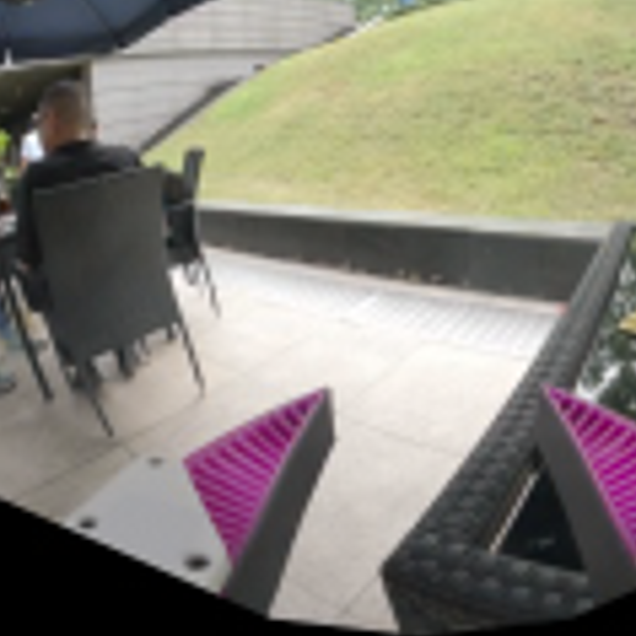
1. How far from the camera would you say pixel [498, 374] is?
159 cm.
2. Which is nearer to the camera, would you say: pixel [493, 191] or pixel [396, 67]?
Pixel [493, 191].
3. What distance separates pixel [444, 450] from the camera?
131 cm.
4. closer to camera: pixel [369, 180] or pixel [320, 88]?
Pixel [369, 180].
5. Could you estimate how far pixel [514, 8] is from the camera?
405 cm.
